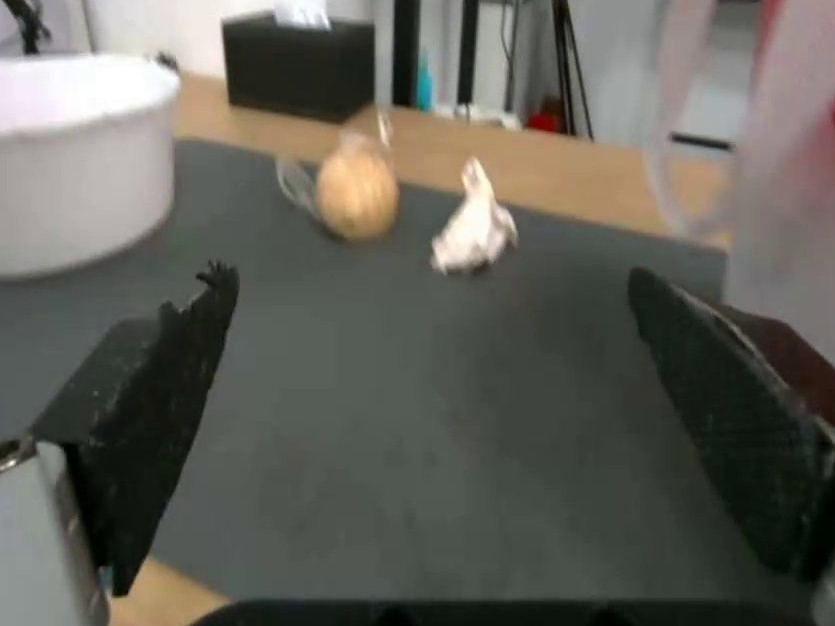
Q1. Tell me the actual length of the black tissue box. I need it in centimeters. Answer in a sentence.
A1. I make the black tissue box about 22.8 centimeters.

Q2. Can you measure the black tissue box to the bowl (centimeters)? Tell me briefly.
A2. Just about 41.0 centimeters.

